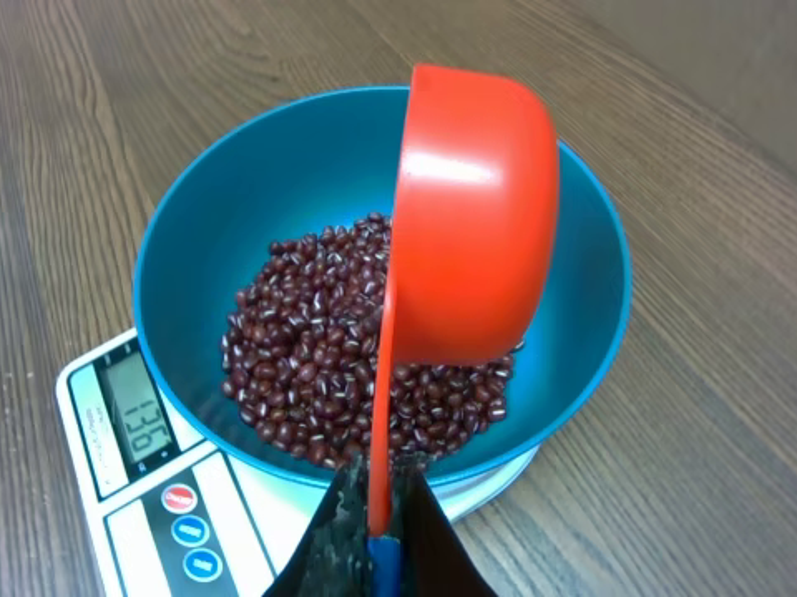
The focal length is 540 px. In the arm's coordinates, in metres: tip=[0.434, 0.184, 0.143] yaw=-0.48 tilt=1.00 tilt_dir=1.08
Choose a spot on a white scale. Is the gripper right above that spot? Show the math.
White scale: pixel (200, 519)
Where the gripper would land: (381, 576)
Offset right in the image ≈ -0.073 m
Offset up in the image ≈ 0.017 m
Image right, in the arm's axes = (cos(yaw), sin(yaw)) = (cos(-0.48), sin(-0.48)) = (0.887, -0.462)
Image up, in the arm's axes = (-sin(yaw), cos(yaw)) = (0.462, 0.887)
Move = offset right × image right + offset up × image up = -0.073 × (0.887, -0.462) + 0.017 × (0.462, 0.887) = (-0.057, 0.049) m
New position = tip + move = (0.434, 0.184) + (-0.057, 0.049) = (0.377, 0.233) m
Length of the move = √((-0.057)² + 0.049²) = 0.075 m
Lined up (within 0.02 m)? 0.075 ≥ 0.02, so no
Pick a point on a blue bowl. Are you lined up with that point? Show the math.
Blue bowl: pixel (294, 174)
Where the gripper would land: (381, 576)
Offset right in the image ≈ -0.044 m
Offset up in the image ≈ 0.155 m
Image right, in the arm's axes = (cos(yaw), sin(yaw)) = (cos(-0.48), sin(-0.48)) = (0.887, -0.462)
Image up, in the arm's axes = (-sin(yaw), cos(yaw)) = (0.462, 0.887)
Move = offset right × image right + offset up × image up = -0.044 × (0.887, -0.462) + 0.155 × (0.462, 0.887) = (0.033, 0.158) m
New position = tip + move = (0.434, 0.184) + (0.033, 0.158) = (0.467, 0.342) m
Length of the move = √(0.033² + 0.158²) = 0.161 m
Lined up (within 0.02 m)? 0.161 ≥ 0.02, so no
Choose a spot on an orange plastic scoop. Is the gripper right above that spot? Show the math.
Orange plastic scoop: pixel (475, 201)
Where the gripper would land: (381, 576)
Offset right in the image ≈ 0.015 m
Offset up in the image ≈ 0.047 m
Image right, in the arm's axes = (cos(yaw), sin(yaw)) = (cos(-0.48), sin(-0.48)) = (0.887, -0.462)
Image up, in the arm's axes = (-sin(yaw), cos(yaw)) = (0.462, 0.887)
Move = offset right × image right + offset up × image up = 0.015 × (0.887, -0.462) + 0.047 × (0.462, 0.887) = (0.035, 0.035) m
New position = tip + move = (0.434, 0.184) + (0.035, 0.035) = (0.469, 0.219) m
Length of the move = √(0.035² + 0.035²) = 0.049 m
Lined up (within 0.02 m)? 0.049 ≥ 0.02, so no
